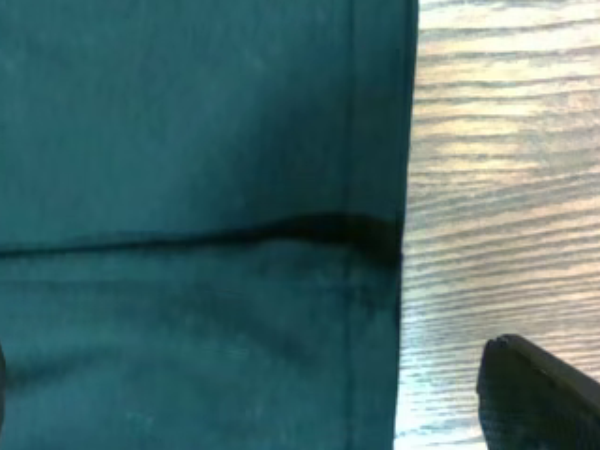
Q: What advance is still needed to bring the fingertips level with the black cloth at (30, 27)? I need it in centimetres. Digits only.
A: 14.6
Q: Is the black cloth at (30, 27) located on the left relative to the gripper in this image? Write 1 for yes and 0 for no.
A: 1
